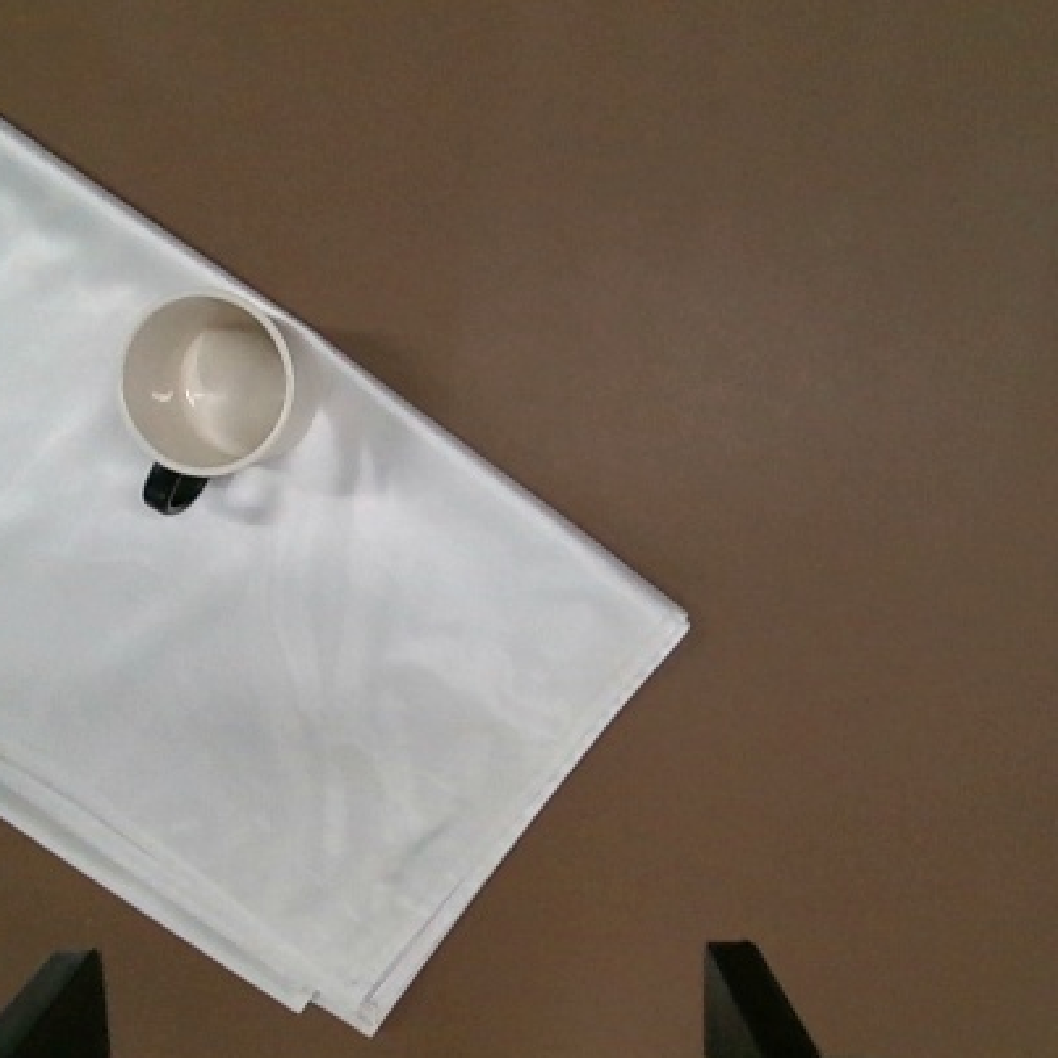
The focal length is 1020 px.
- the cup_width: 9.8 cm
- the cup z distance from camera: 60.5 cm
